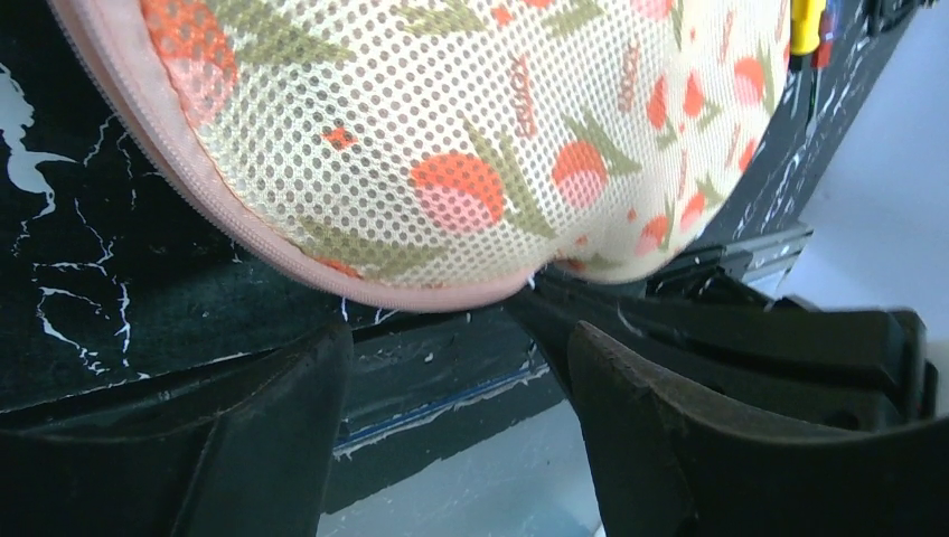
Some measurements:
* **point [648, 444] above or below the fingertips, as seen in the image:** below
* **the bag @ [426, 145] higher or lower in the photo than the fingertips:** higher
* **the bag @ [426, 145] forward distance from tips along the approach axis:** 19 mm
